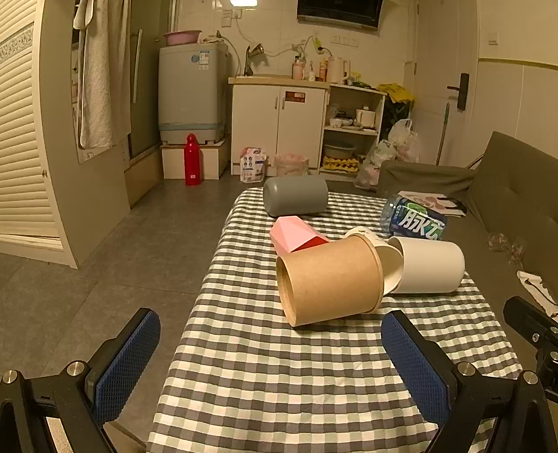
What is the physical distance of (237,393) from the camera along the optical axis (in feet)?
0.616

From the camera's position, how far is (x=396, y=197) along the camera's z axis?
1.388ft

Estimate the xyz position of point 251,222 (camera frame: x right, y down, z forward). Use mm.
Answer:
(-44, -6, 441)

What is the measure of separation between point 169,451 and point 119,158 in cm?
153.6

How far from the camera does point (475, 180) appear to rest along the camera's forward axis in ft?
3.537

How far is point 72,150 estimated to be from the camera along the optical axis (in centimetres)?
88.1

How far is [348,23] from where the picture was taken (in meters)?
1.794

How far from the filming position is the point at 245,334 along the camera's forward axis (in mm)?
245

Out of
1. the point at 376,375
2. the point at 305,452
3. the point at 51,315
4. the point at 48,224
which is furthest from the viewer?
the point at 48,224

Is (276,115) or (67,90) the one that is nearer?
(67,90)

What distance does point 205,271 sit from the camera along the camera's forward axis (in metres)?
1.083

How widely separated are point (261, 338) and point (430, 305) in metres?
0.212

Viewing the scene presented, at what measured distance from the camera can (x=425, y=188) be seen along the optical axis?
118.6 centimetres

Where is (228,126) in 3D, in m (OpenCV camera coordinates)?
(-0.397, -0.795, 2.013)

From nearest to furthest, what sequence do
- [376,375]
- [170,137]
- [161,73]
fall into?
1. [376,375]
2. [161,73]
3. [170,137]

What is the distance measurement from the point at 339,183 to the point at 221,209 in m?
0.985

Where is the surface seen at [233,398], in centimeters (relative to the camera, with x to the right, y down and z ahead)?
(-3.6, 13.8, 18.3)

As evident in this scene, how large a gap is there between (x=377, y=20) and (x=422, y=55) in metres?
0.476

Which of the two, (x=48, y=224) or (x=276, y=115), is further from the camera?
(x=276, y=115)

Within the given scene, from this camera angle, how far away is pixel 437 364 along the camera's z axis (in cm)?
6.6

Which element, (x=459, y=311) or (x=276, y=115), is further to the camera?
(x=276, y=115)

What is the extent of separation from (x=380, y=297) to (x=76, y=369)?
0.789 ft

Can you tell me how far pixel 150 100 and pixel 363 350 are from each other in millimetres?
2006
